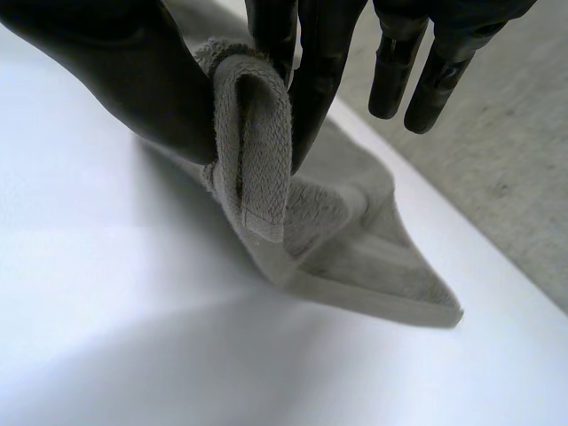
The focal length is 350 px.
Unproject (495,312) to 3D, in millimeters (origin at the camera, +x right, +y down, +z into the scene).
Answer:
(237, 113, 382)

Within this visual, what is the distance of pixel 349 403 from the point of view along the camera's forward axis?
0.671 ft

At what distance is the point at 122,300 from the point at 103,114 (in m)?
0.174

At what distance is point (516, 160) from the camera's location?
0.545 metres

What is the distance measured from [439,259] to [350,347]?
0.226m

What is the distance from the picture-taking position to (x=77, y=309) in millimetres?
167

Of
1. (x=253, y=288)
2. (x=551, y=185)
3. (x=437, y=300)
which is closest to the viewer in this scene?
(x=253, y=288)

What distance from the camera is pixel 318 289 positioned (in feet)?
0.859

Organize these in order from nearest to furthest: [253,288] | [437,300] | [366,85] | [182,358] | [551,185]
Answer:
1. [182,358]
2. [253,288]
3. [437,300]
4. [551,185]
5. [366,85]

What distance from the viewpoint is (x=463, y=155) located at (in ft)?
1.982

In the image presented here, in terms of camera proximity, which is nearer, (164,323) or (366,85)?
(164,323)

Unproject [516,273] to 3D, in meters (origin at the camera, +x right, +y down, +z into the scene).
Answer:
(0.354, 0.096, 0.520)

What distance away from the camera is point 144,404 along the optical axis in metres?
0.152

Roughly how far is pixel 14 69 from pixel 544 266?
0.679 metres

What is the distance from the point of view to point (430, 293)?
0.318 m

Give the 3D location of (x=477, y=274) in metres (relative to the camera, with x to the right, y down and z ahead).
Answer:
(0.246, 0.081, 0.436)

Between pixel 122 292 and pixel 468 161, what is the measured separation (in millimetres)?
595

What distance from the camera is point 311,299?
25.0 centimetres

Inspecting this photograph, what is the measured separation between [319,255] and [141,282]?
0.468 feet

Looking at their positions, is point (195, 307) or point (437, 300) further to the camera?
point (437, 300)

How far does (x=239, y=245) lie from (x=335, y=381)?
0.108 metres

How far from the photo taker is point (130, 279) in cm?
19.1

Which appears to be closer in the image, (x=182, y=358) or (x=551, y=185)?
(x=182, y=358)
